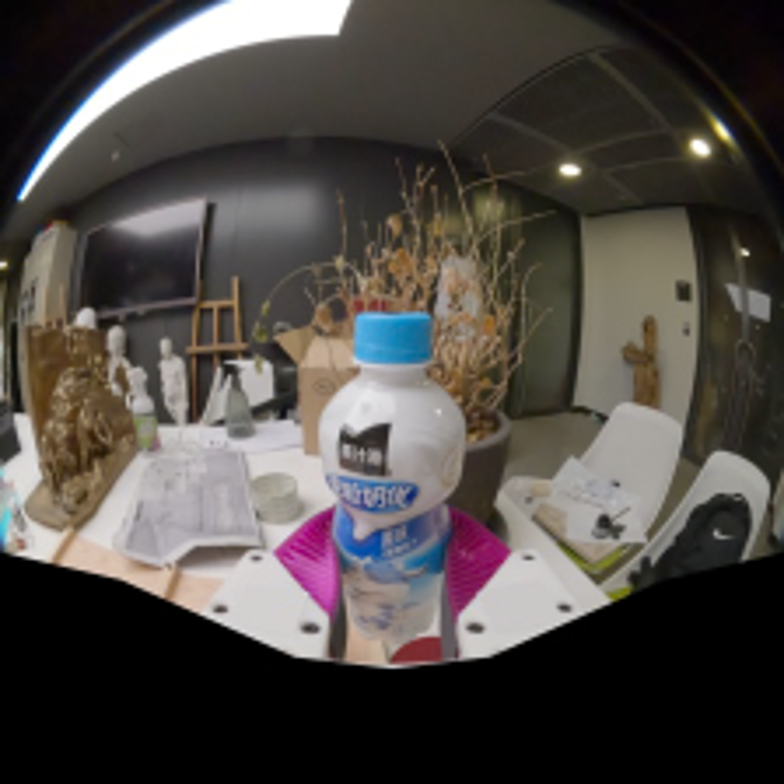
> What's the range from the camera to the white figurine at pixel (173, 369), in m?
1.794
